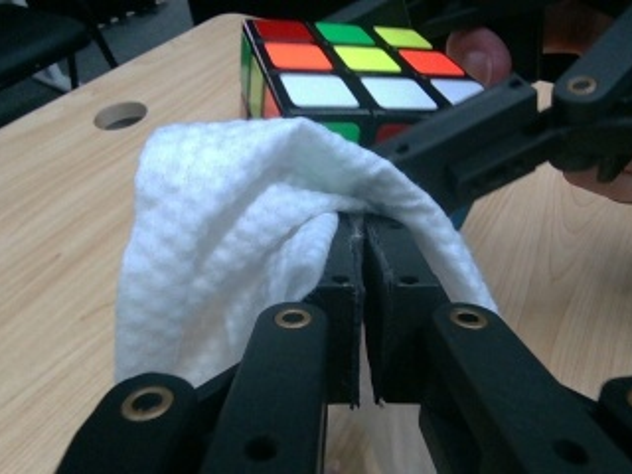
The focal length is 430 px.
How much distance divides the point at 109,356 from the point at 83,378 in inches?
0.63

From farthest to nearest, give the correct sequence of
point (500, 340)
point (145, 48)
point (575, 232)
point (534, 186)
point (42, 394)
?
point (145, 48), point (534, 186), point (575, 232), point (42, 394), point (500, 340)

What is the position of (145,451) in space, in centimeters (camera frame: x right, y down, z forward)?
(-2.0, 2.5, 4.9)

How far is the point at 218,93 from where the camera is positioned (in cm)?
42.4

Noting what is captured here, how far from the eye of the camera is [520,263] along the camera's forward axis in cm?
26.5

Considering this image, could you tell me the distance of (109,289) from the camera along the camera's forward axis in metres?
0.266

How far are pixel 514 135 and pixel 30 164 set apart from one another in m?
0.392

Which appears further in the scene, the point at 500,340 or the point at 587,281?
the point at 587,281

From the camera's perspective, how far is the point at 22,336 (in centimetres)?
24.5

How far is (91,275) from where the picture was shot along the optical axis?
0.899 feet

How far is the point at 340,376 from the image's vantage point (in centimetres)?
7.8

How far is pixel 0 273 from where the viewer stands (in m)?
0.278

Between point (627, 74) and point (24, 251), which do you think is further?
point (24, 251)

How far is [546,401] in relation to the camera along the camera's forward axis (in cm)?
4.9

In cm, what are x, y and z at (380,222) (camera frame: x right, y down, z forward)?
(1.3, -0.3, 9.0)

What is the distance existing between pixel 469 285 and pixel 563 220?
24.3 centimetres

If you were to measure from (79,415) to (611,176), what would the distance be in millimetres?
246
